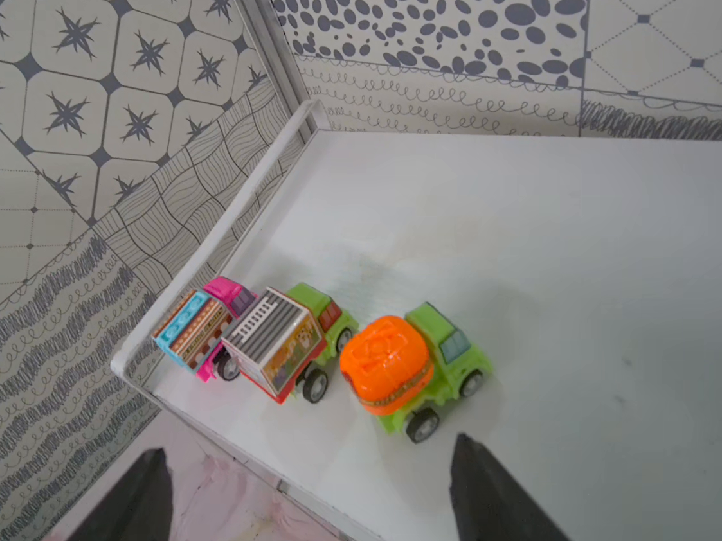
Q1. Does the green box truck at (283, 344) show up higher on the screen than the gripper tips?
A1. Yes.

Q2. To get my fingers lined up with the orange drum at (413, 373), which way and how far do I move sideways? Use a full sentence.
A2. To be in line with the orange drum at (413, 373), the fingertips should slide 3.4 cm to the right.

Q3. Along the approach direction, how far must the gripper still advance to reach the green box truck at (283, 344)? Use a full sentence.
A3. In the pointing direction, the distance still to close between the jaws and the green box truck at (283, 344) is 6.4 cm.

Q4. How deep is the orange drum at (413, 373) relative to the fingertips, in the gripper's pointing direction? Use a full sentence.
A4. To be level with the orange drum at (413, 373), the gripper must still advance 4.4 cm.

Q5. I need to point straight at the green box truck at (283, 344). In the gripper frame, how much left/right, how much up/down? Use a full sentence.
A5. The sideways and vertical offset from the gripper's axis to the green box truck at (283, 344) is 1.0 cm to the left and 2.3 cm down.

